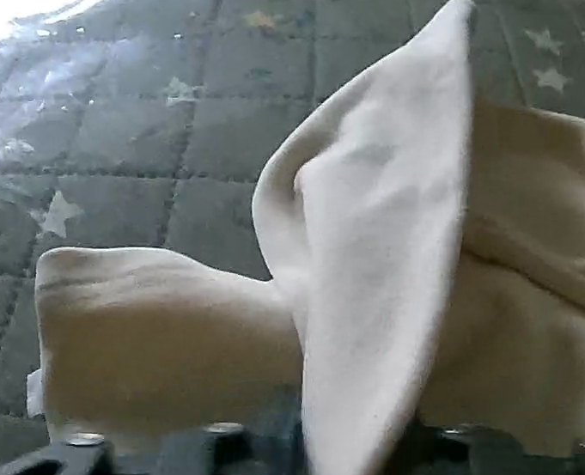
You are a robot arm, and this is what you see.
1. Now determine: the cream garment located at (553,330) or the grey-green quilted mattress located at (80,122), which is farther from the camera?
My answer is the grey-green quilted mattress.
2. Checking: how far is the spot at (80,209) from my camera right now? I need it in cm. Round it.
It's roughly 24 cm from the lens.
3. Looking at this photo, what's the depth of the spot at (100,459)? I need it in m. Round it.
0.09 m or so.
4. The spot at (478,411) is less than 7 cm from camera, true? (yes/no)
No.
